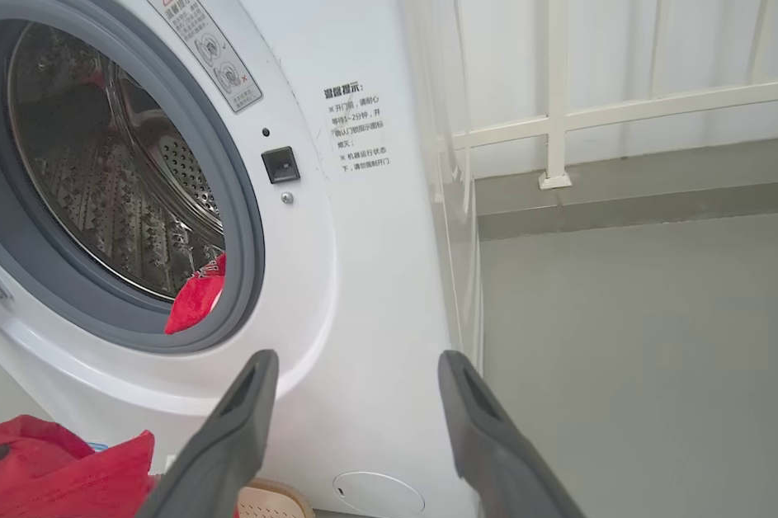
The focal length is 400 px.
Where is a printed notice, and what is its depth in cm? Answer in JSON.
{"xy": [355, 112], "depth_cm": 21.1}
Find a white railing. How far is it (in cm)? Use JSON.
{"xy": [494, 133], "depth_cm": 86.4}
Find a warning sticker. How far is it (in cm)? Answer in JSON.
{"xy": [197, 30], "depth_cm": 22.3}
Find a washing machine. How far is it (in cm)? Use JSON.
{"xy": [76, 145], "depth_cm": 52.9}
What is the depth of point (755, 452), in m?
0.436
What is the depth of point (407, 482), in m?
0.408
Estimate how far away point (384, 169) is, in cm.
22.5
